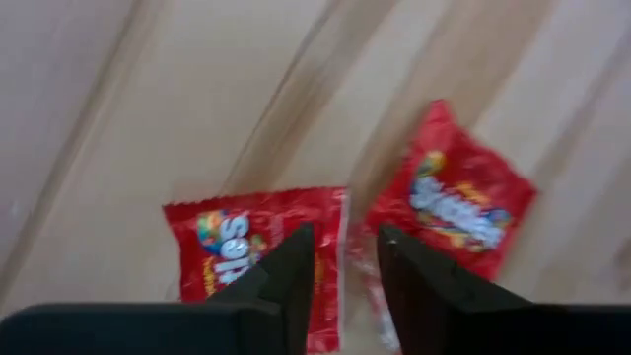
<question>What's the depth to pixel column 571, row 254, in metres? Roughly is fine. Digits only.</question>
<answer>0.18</answer>
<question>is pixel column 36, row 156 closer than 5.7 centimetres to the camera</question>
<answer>no</answer>
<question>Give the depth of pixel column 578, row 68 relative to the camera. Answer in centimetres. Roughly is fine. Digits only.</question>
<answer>15</answer>
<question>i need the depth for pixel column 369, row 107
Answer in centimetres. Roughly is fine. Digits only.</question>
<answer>13</answer>
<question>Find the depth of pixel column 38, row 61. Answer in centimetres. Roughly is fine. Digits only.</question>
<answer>10</answer>
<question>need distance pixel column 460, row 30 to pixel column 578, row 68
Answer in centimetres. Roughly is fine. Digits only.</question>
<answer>7</answer>
